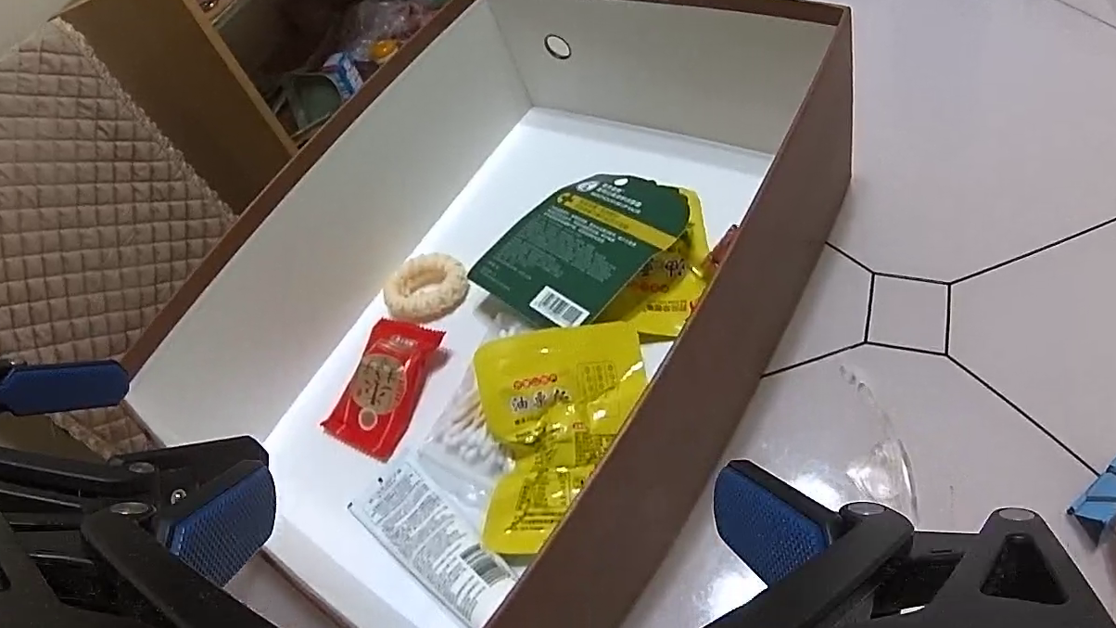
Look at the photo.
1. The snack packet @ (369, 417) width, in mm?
It's about 39 mm across.
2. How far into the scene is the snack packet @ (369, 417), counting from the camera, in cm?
The depth is 37.2 cm.
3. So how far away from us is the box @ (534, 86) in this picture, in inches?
Approximately 18.7 in.
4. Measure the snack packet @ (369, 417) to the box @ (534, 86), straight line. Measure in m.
Roughly 0.259 m in a straight line.
